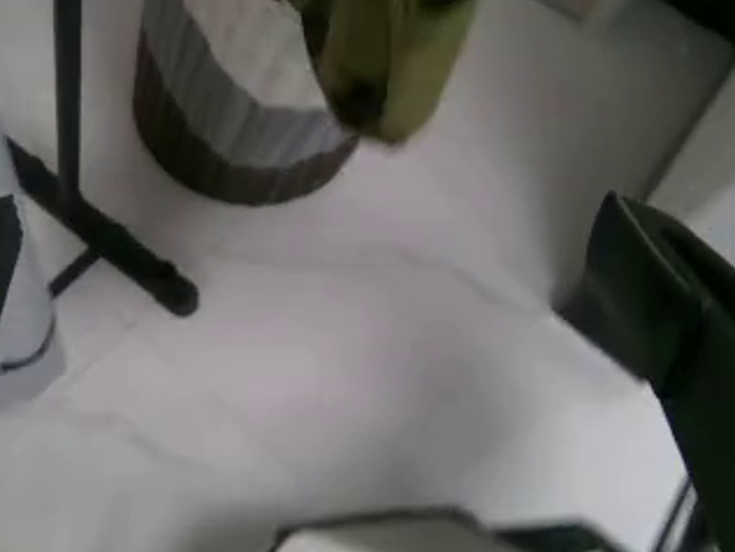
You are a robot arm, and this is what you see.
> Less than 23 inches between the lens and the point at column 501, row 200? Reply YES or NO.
NO
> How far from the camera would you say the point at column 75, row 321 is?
The depth is 86 centimeters.
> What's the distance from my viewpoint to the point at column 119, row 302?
It's roughly 89 centimeters from the lens.
